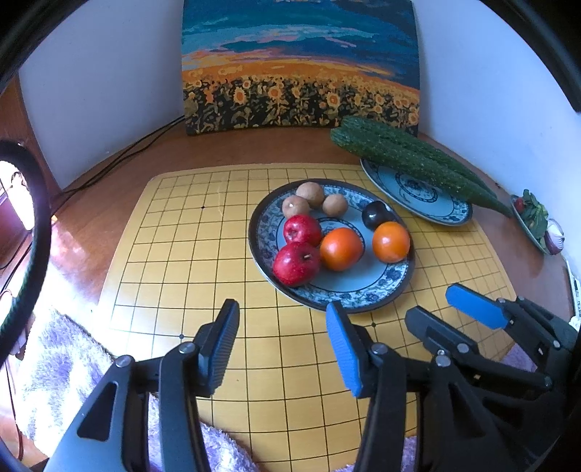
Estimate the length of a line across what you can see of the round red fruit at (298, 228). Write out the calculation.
Physical size ≈ 3.0 cm
Opposite edges: (283, 226), (321, 232)
Apparent size = √((321 − 283)² + (232 − 226)²) = 38 px
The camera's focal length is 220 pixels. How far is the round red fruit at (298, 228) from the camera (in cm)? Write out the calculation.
Depth = focal length × physical size / apparent size = 220 × 3.0 / 38 = 17.4 cm
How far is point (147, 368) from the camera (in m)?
0.066
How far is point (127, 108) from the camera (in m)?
0.294
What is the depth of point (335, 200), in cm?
19.9
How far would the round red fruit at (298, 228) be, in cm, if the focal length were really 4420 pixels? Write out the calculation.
Depth = focal length × physical size / apparent size = 4420 × 3.0 / 38 = 348.9 cm
